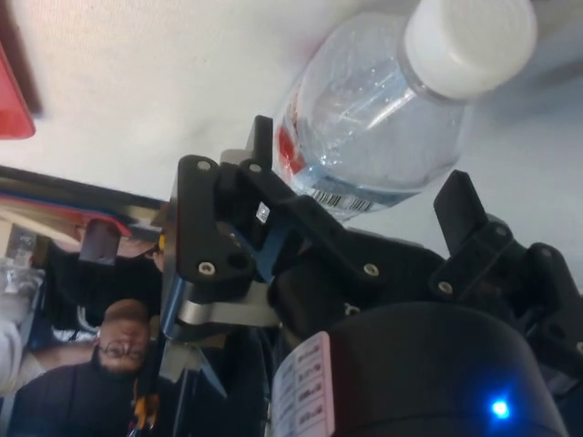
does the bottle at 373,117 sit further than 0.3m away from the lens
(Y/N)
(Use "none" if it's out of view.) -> N
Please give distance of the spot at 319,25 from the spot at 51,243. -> I get 1.860m.
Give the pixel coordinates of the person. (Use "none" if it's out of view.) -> 109,342
